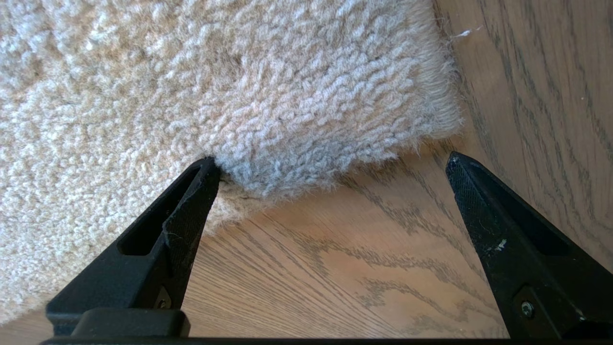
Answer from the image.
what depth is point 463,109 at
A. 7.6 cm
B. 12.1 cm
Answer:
B
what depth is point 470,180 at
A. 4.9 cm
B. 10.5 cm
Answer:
B
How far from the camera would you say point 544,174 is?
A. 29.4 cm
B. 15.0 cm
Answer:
B
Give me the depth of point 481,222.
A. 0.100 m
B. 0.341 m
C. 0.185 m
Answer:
A
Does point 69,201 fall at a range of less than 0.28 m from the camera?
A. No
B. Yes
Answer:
B
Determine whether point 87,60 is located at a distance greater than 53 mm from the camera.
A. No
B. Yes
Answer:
B
